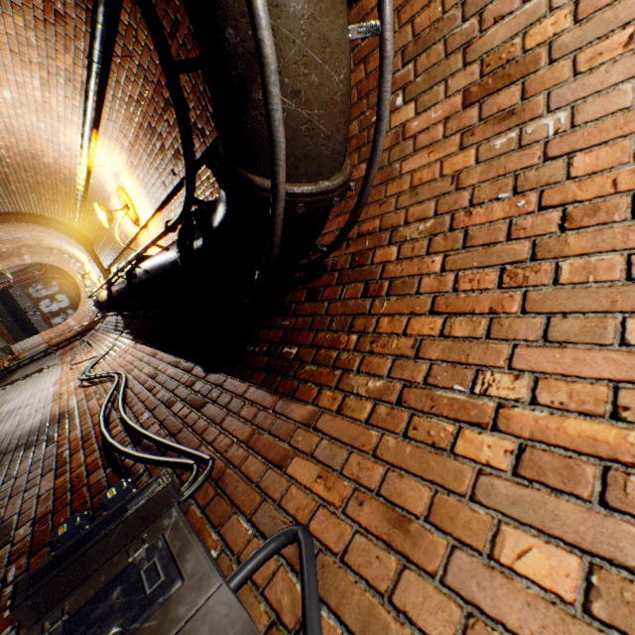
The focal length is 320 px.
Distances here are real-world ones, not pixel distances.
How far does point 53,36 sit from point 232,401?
4.77 metres

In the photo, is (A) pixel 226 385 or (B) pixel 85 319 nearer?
(A) pixel 226 385

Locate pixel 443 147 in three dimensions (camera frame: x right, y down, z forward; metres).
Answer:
(0.56, -0.76, 1.42)

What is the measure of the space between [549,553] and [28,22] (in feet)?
19.4

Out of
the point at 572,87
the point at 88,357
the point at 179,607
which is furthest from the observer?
the point at 88,357

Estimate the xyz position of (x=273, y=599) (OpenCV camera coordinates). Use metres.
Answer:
(-0.12, 0.74, 0.83)

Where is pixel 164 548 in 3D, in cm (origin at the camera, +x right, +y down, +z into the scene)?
(-41, 62, 86)

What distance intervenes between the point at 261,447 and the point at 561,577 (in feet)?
3.36

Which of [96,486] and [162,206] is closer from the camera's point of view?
[96,486]

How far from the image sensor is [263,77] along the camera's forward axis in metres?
0.77

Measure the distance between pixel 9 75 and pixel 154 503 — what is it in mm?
6208

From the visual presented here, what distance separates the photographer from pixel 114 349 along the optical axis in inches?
211

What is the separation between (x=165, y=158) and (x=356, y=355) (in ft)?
13.0

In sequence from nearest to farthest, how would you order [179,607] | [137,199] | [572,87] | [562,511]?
[562,511], [179,607], [572,87], [137,199]

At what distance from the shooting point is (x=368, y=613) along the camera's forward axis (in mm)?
707

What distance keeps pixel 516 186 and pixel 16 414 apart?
611 centimetres

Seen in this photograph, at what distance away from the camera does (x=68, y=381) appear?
4922 millimetres

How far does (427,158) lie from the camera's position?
58.4 inches

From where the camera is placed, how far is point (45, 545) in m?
1.49

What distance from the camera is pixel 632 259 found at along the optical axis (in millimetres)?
823

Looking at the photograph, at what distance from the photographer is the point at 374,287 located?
1.50m

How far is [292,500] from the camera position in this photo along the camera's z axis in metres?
1.05
